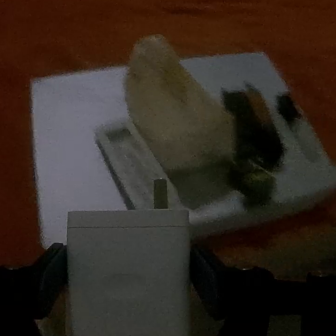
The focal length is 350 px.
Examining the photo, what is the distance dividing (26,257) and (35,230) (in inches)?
1.32

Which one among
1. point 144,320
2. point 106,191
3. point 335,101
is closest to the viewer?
point 144,320

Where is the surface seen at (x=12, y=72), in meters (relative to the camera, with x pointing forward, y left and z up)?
(0.503, 0.246, 0.154)

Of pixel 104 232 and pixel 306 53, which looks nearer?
pixel 104 232

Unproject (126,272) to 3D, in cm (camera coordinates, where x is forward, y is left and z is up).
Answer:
(13.1, 1.5, -4.1)

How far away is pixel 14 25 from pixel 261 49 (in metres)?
0.45

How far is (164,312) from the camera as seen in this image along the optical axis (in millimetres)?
128

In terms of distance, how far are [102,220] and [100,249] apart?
0.039 ft

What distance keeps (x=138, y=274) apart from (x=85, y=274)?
0.071 ft

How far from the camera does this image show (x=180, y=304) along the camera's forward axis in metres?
0.13

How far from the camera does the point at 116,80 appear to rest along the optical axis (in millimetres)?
464

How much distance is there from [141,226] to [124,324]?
40 mm

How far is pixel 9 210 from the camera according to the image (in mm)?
379

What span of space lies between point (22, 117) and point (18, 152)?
0.06 metres

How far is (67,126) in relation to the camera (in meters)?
0.42

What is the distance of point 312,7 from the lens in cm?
67.7

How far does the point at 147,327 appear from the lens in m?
0.13

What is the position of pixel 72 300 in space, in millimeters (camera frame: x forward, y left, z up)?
(129, 38, -53)

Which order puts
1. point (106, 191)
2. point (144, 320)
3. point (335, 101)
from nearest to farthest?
point (144, 320), point (106, 191), point (335, 101)

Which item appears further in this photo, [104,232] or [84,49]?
[84,49]

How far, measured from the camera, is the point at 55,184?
1.214ft

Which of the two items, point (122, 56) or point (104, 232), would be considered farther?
point (122, 56)

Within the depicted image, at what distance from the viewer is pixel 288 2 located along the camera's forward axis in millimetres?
674
